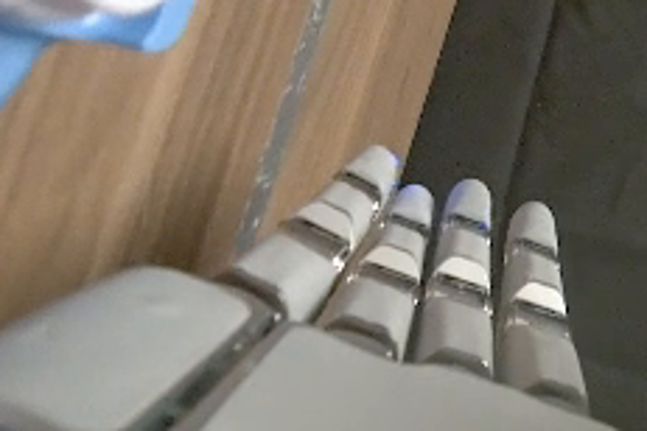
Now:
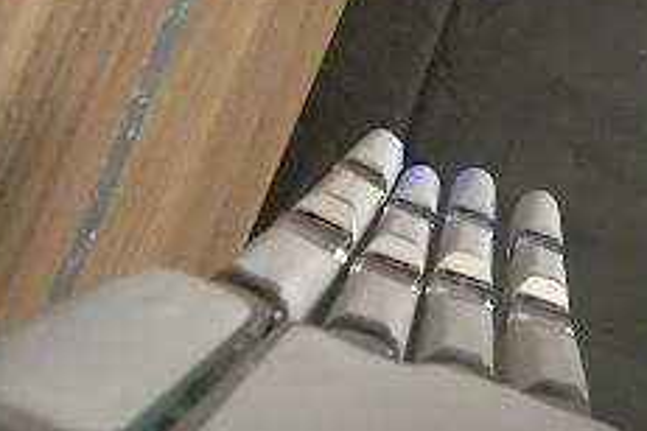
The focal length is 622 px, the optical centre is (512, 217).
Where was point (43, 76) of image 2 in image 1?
[172, 172]
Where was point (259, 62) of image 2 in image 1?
[365, 131]
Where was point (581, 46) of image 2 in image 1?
out of view
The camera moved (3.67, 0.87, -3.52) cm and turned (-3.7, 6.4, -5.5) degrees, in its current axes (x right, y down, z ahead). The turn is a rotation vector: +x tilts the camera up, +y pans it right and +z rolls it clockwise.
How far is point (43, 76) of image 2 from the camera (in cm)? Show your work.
Match in image 1: (172, 172)
Lens distortion: small, but non-square pixels can throw off triangulation
Depth by eye ≈ 20.1 cm
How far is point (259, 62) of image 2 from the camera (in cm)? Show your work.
Match in image 1: (365, 131)
Lens distortion: small, but non-square pixels can throw off triangulation
Depth by eye ≈ 38.5 cm
